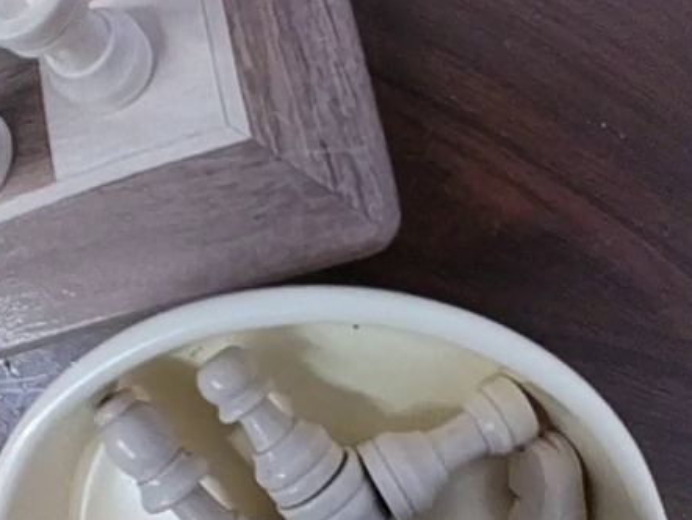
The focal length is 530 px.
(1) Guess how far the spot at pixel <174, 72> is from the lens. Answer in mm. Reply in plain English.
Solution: Relative to the camera, the spot at pixel <174, 72> sits at a depth of 80 mm.
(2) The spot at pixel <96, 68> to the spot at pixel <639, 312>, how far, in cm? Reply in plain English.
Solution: Measured in 3D, the distance from the spot at pixel <96, 68> to the spot at pixel <639, 312> is 12.0 cm.
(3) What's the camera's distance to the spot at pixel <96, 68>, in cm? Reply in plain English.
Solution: The camera sees the spot at pixel <96, 68> at a depth of 6.8 cm.
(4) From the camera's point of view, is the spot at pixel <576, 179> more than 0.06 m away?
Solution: yes
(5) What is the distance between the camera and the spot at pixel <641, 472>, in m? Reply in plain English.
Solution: In camera coordinates, the spot at pixel <641, 472> has a depth of 0.071 m.
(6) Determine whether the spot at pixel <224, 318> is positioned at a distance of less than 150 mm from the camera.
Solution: yes
